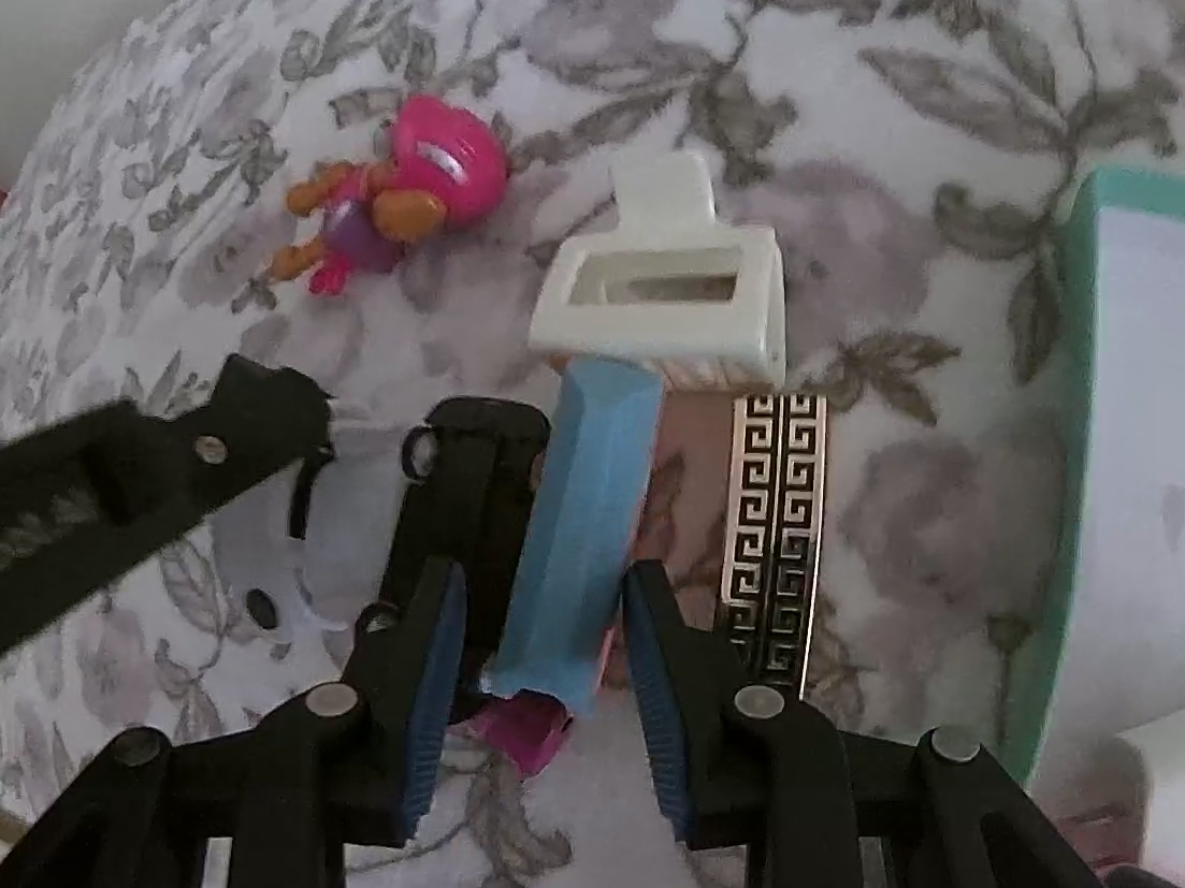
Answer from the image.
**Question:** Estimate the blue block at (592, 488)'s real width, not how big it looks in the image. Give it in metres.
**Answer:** 0.019 metres

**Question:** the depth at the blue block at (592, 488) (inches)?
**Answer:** 4.6 inches

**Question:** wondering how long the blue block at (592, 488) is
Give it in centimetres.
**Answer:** 6.4 centimetres

